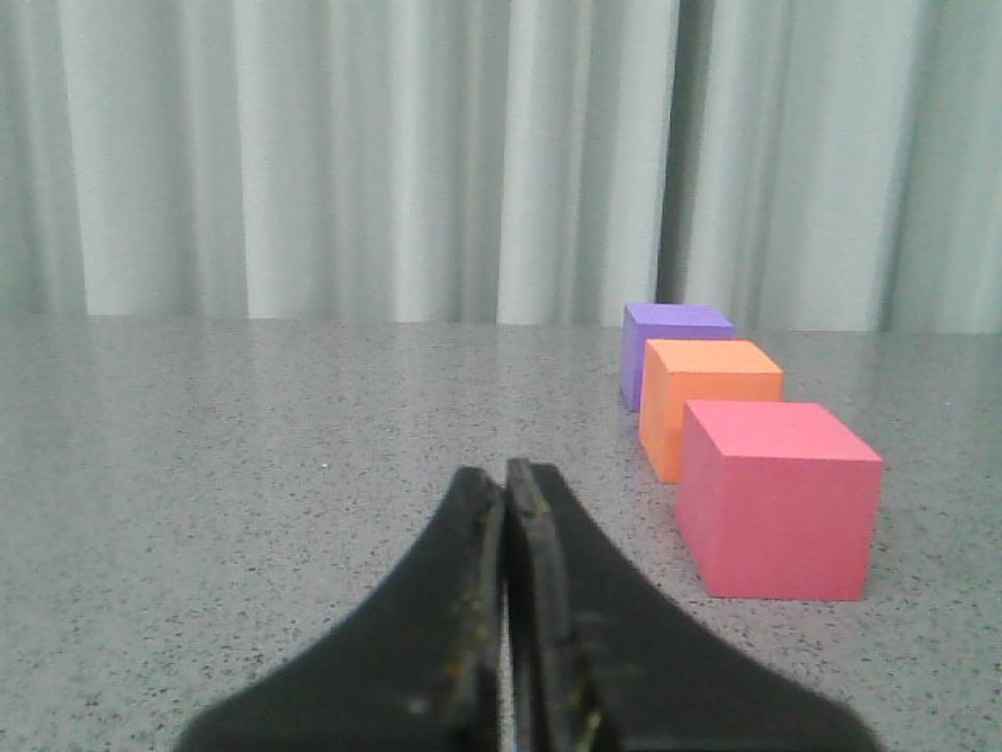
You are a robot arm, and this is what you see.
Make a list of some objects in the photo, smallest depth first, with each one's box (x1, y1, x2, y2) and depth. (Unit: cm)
1. pink block: [676, 401, 883, 600]; 29.2 cm
2. orange block: [639, 340, 783, 483]; 38.5 cm
3. purple block: [620, 302, 734, 412]; 48.8 cm
4. white curtain: [0, 0, 1002, 332]; 72.1 cm

